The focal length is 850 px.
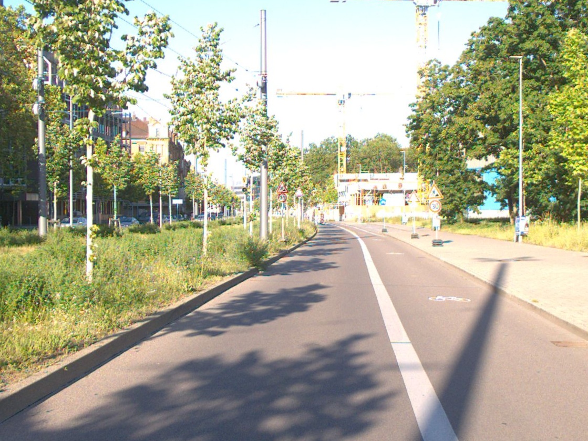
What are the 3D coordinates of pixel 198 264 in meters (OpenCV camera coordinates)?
(-1.96, 0.86, 17.55)

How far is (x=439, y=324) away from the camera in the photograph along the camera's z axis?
12.2m

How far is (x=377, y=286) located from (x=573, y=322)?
264 inches

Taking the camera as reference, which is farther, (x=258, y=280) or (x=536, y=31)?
(x=536, y=31)

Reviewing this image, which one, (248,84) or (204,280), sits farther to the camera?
(248,84)

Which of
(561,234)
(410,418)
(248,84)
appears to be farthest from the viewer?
(561,234)

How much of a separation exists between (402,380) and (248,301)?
6.82m

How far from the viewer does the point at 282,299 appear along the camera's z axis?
15.3 meters

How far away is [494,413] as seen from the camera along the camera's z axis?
680 cm

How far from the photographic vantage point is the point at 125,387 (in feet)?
24.8

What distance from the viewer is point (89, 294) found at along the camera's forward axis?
11.2m

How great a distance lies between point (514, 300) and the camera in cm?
1598

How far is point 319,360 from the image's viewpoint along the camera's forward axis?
9.09 m

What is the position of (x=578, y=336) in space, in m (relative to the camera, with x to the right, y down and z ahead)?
(3.79, 1.47, 11.26)

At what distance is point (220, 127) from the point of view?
2255 cm

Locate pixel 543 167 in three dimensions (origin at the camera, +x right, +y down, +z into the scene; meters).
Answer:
(14.47, -2.89, 48.82)

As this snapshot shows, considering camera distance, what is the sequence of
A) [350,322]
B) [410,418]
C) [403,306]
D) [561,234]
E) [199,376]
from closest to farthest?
[410,418] → [199,376] → [350,322] → [403,306] → [561,234]

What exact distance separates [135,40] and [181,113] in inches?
380

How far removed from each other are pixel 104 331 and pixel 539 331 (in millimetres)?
5808

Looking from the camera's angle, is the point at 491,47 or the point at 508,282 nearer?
the point at 508,282

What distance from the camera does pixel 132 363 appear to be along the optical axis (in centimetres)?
871

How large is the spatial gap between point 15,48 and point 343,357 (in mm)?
65199

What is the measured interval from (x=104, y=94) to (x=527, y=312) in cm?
762
